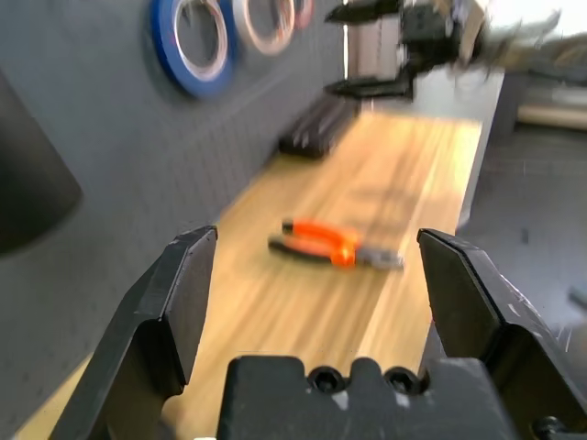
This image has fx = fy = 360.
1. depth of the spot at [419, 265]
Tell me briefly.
Around 15.7 in.
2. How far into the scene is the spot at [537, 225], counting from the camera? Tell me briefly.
49.5 in from the camera.
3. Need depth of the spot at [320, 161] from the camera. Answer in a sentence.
The spot at [320, 161] sits about 22.7 in away.
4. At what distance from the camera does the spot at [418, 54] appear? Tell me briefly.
Depth: 14.5 in.
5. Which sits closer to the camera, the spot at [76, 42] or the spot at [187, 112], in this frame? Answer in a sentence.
I'd say the spot at [76, 42].
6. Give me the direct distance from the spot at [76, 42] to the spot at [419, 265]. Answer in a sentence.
That's roughly 14.8 in.
